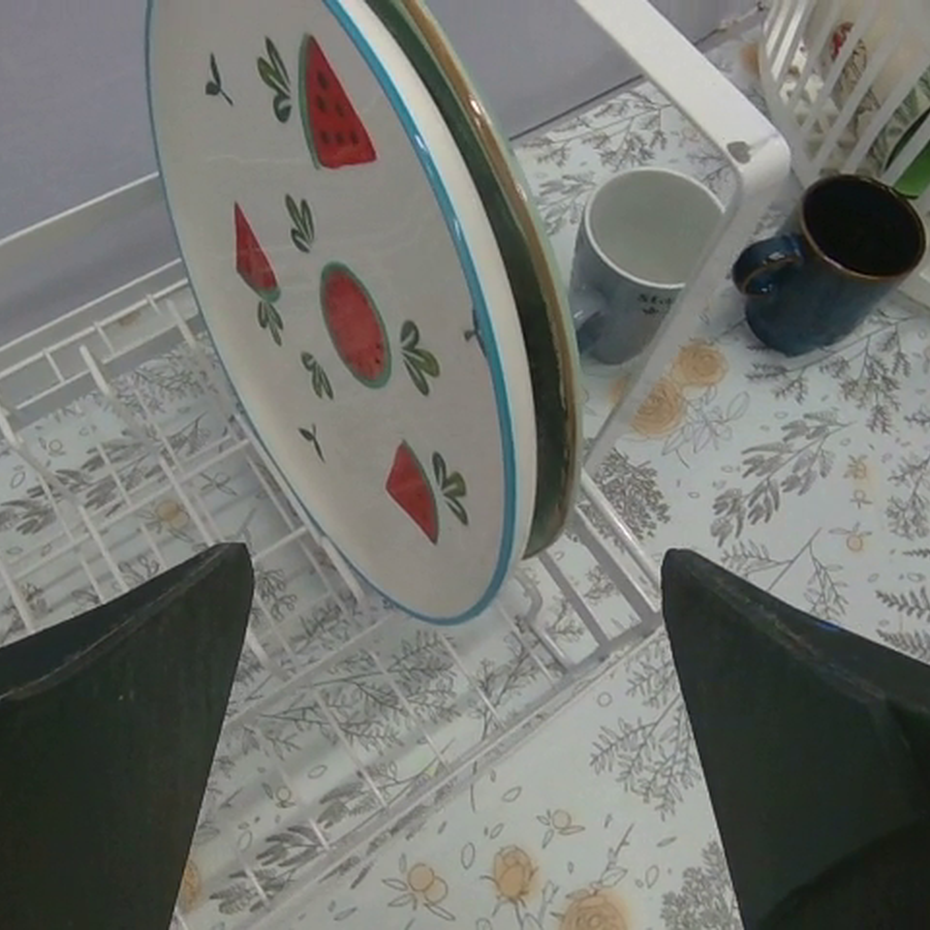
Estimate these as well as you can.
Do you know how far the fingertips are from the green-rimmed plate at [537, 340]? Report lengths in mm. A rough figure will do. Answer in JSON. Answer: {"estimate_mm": 48}
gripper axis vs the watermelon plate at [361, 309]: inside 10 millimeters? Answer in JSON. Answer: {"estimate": false}
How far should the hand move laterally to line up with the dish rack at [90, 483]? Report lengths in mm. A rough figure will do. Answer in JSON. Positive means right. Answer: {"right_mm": -180}
